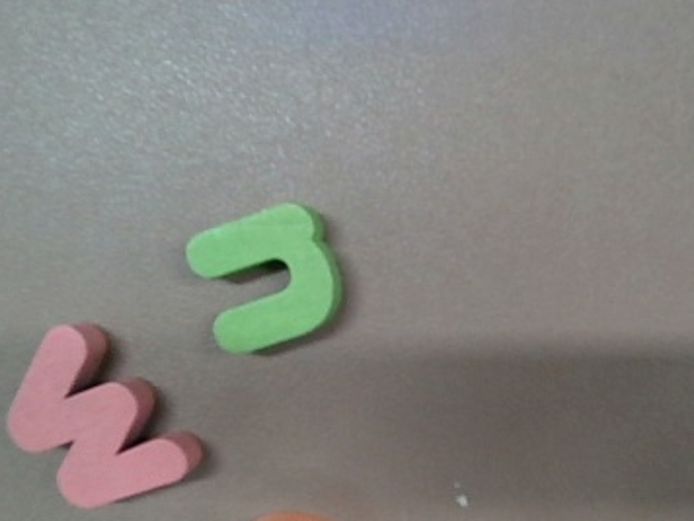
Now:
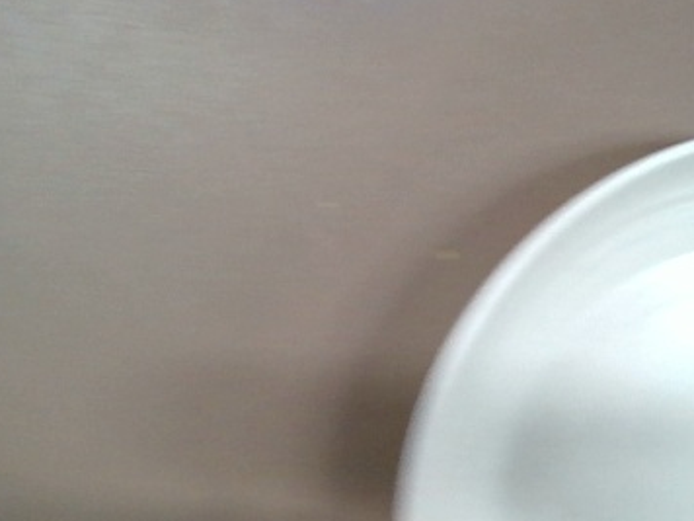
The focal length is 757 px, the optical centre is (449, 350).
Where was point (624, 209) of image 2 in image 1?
out of view
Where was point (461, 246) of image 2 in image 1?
out of view
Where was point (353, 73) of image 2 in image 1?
out of view
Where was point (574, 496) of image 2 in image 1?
out of view
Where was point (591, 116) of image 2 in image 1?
out of view
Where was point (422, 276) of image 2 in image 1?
out of view
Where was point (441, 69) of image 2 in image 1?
out of view
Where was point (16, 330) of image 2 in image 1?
out of view
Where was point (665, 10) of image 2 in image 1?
out of view
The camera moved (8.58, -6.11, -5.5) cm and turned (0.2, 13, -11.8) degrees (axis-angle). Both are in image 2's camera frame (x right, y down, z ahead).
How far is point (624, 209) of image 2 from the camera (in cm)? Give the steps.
Same point in image 1: out of view, so can't triangulate
Estimated depth ≈ 18.8 cm
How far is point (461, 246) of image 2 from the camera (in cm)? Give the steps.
Same point in image 1: out of view, so can't triangulate
Estimated depth ≈ 20.1 cm
